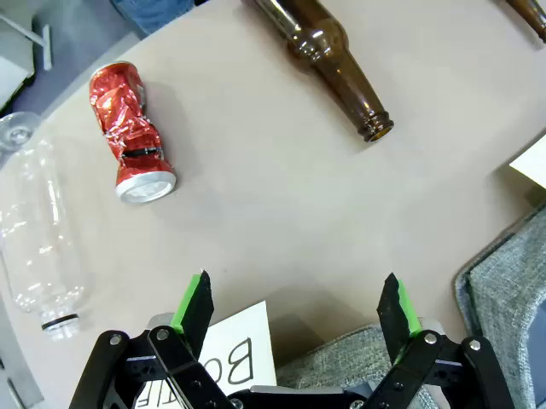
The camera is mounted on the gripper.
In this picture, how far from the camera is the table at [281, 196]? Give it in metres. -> 0.205 m
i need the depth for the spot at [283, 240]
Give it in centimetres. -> 20.2 cm
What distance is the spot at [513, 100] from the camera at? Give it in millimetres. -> 186 mm
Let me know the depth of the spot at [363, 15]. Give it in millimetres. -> 211 mm
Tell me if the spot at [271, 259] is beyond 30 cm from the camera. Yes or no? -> No
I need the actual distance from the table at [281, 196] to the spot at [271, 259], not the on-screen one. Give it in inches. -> 1.7 in
